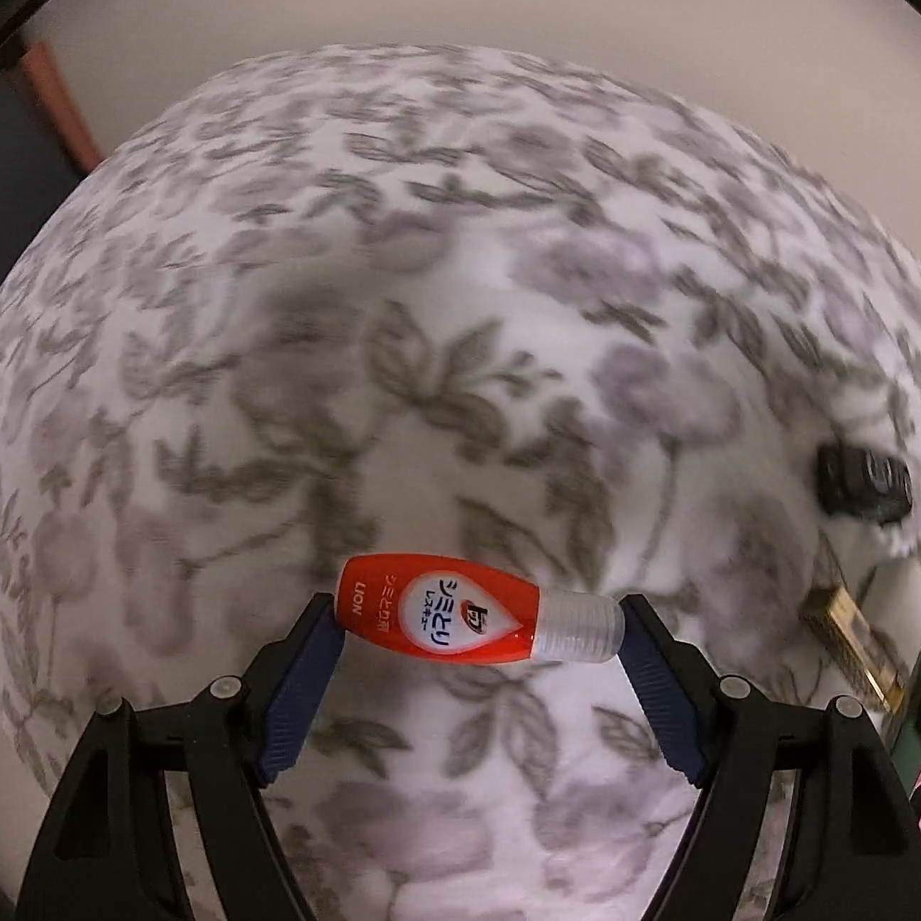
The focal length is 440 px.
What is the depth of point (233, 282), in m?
0.179
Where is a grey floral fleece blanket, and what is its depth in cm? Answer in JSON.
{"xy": [534, 317], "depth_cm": 17.0}
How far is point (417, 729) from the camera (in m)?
0.131
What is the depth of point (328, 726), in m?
0.131
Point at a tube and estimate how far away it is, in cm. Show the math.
Location: (440, 608)
Edge pixels: (473, 662), (486, 566)
Span in pixels = sqrt((486 - 473)**2 + (662 - 566)**2) = 97 px
Real span ~ 2.4 cm
Depth = focal length * real span / span in pixels = 440 * 2.4 / 97 = 10.9 cm
